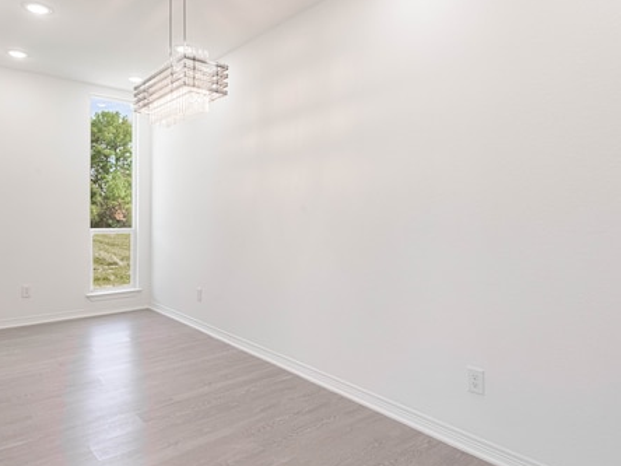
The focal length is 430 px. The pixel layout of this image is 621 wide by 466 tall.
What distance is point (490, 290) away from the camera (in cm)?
226

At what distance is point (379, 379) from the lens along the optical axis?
9.09 ft

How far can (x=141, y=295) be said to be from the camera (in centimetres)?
533

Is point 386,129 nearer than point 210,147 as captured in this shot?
Yes

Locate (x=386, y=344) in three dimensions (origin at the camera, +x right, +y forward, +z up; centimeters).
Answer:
(46, 273, -69)

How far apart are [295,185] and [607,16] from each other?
2.06 m

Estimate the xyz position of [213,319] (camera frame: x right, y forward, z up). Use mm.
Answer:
(-983, 4238, -861)

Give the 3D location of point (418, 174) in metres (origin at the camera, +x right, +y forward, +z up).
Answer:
(0.62, 2.54, 0.34)

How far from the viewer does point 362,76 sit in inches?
111

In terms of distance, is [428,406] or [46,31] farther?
[46,31]

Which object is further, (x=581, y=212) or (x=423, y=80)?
(x=423, y=80)

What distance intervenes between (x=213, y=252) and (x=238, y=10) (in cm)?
219

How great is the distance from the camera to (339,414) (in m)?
2.68

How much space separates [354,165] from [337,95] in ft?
1.71

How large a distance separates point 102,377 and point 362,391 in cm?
188

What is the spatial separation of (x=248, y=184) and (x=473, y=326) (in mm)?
2222

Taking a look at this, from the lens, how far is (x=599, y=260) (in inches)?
75.6

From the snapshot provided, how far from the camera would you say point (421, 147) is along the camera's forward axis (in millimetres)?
2519

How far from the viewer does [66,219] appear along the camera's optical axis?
4701 millimetres

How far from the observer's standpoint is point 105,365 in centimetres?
331

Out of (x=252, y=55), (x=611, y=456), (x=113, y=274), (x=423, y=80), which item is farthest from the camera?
(x=113, y=274)

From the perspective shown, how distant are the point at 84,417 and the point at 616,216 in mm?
2904

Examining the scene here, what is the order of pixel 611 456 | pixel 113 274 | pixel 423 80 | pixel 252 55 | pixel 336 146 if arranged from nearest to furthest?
pixel 611 456, pixel 423 80, pixel 336 146, pixel 252 55, pixel 113 274
